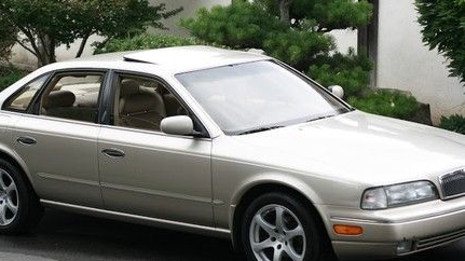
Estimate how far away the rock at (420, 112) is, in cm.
1348.8
